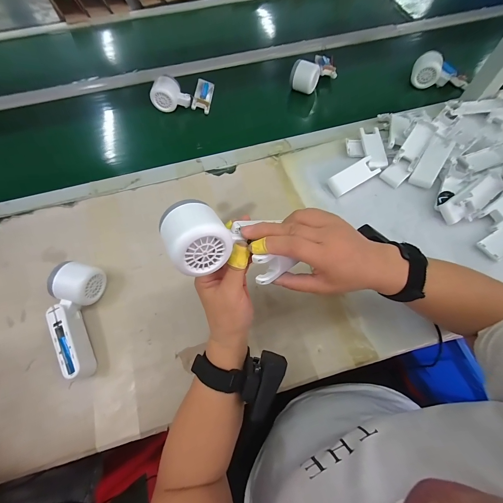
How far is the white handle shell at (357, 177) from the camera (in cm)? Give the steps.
Edge pixels: (333, 195), (379, 167)
Real span ≈ 10.2 cm
Span in pixels = √((379 − 333)² + (195 − 167)²) = 54 px
Focal length ≈ 250 px
Depth = focal length × real span ÷ span in pixels = 250 × 10.2 ÷ 54 = 47.2 cm
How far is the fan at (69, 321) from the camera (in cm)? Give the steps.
Edge pixels: (79, 263), (65, 378)
Real span ≈ 17.0 cm
Span in pixels = √((79 − 65)² + (378 − 263)²) = 116 px
Depth = focal length × real span ÷ span in pixels = 250 × 17.0 ÷ 116 = 36.6 cm
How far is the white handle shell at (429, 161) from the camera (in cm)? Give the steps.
Edge pixels: (444, 139), (417, 186)
Real span ≈ 10.3 cm
Span in pixels = √((444 − 417)² + (186 − 139)²) = 54 px
Depth = focal length × real span ÷ span in pixels = 250 × 10.3 ÷ 54 = 47.7 cm
